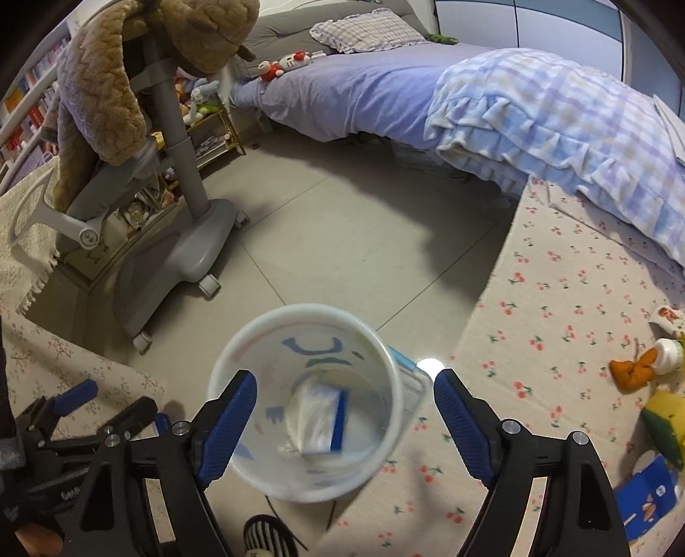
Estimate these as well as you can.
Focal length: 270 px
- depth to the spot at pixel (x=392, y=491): 14 cm.
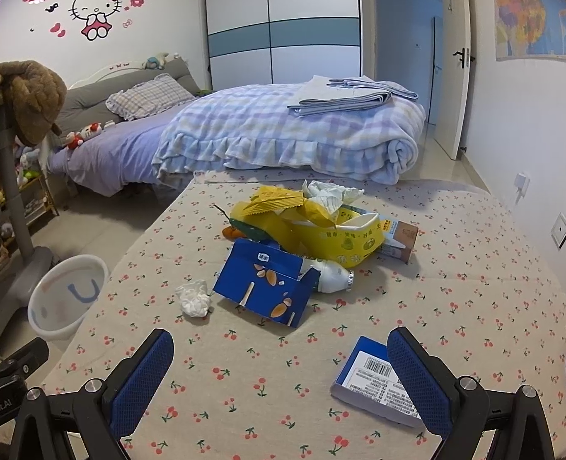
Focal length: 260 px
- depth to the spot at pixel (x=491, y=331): 22 cm.
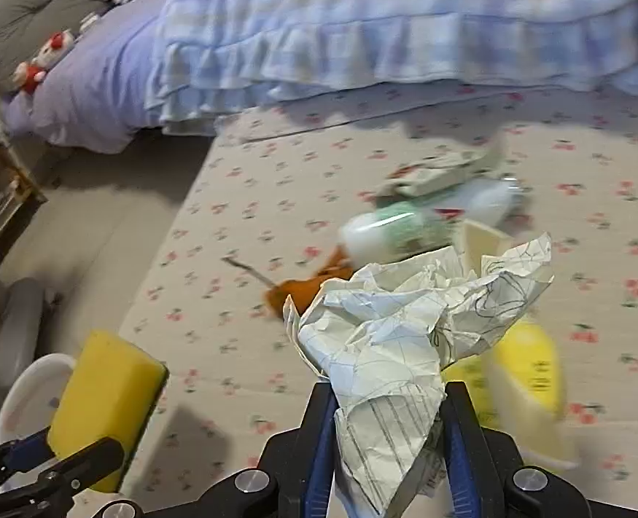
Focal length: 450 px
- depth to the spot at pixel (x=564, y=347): 21 cm.
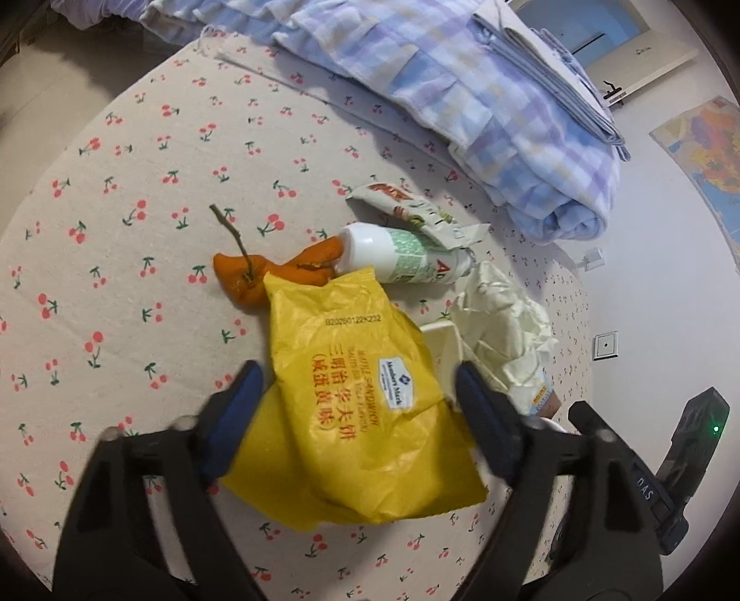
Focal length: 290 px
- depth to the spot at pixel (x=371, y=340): 11 cm.
